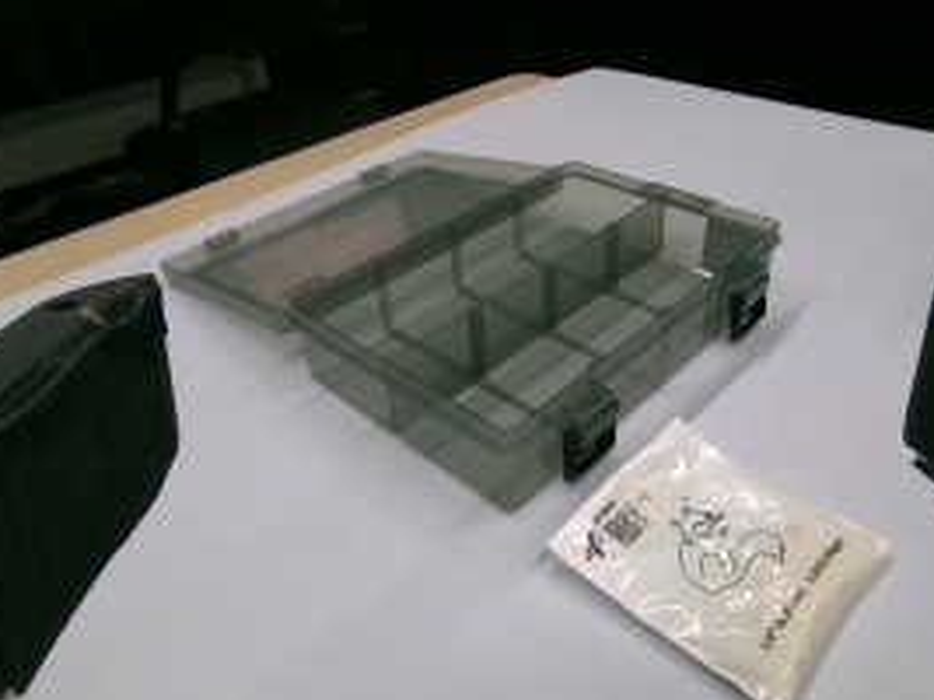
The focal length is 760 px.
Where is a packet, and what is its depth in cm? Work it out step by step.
Location: (743, 572)
Edge pixels: (615, 474), (837, 632)
Size in pixels = sqrt((837 - 615)**2 + (632 - 474)**2) = 272 px
Real size ~ 8.5 cm
Depth = focal length * real size / size in pixels = 760 * 8.5 / 272 = 23.8 cm
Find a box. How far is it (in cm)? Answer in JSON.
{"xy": [505, 292], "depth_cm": 32.9}
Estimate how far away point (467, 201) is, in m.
0.484
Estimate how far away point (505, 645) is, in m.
0.232
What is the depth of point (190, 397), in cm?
34.2
